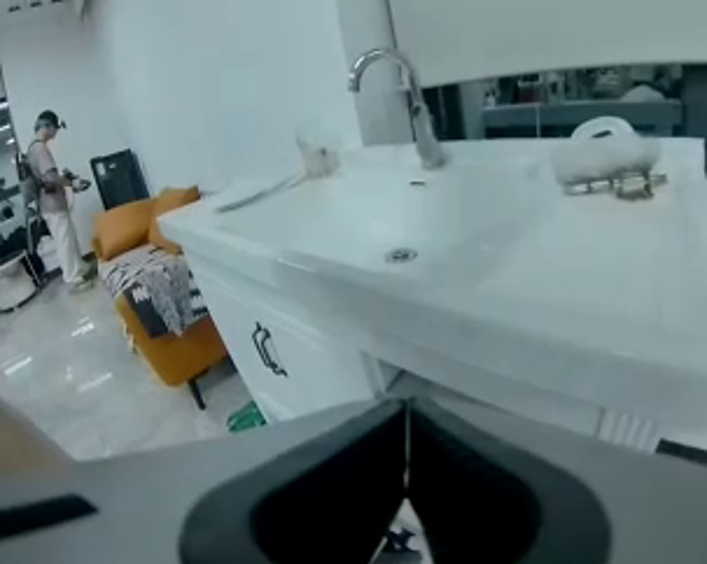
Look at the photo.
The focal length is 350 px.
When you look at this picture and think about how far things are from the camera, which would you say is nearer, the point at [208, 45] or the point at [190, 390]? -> point at [208, 45]
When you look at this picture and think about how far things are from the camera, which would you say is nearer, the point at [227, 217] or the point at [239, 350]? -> point at [227, 217]
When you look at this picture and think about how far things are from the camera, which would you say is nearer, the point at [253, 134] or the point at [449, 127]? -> point at [449, 127]
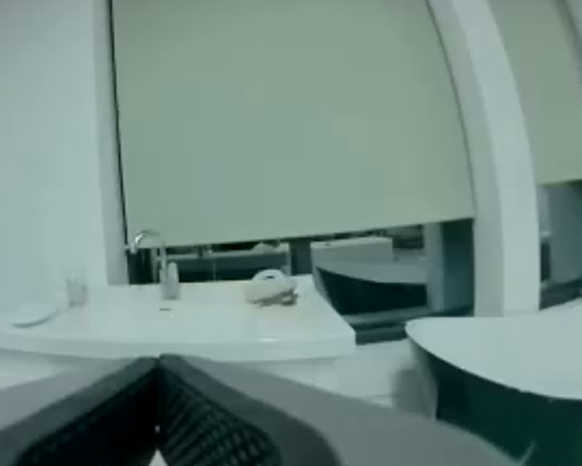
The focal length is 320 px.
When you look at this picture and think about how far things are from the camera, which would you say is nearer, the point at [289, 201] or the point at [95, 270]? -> point at [95, 270]
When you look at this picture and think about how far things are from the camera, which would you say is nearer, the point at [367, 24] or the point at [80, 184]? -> point at [80, 184]
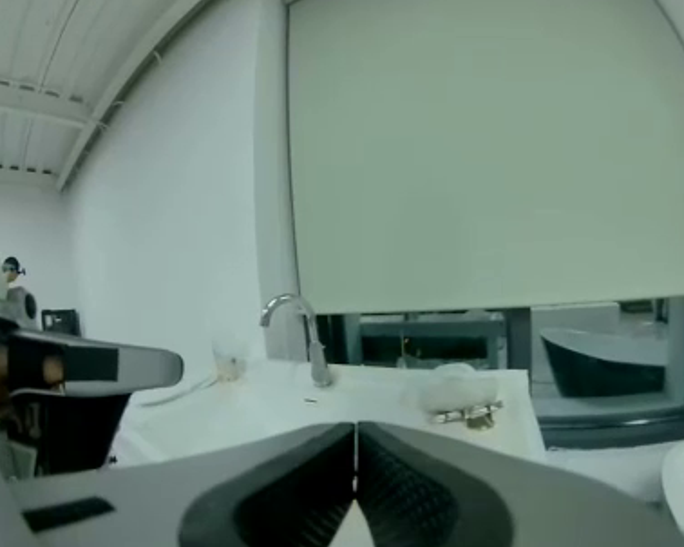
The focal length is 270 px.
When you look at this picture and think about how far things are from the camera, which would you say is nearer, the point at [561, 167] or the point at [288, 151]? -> point at [561, 167]
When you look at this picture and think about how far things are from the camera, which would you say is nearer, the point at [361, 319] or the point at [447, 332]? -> point at [447, 332]
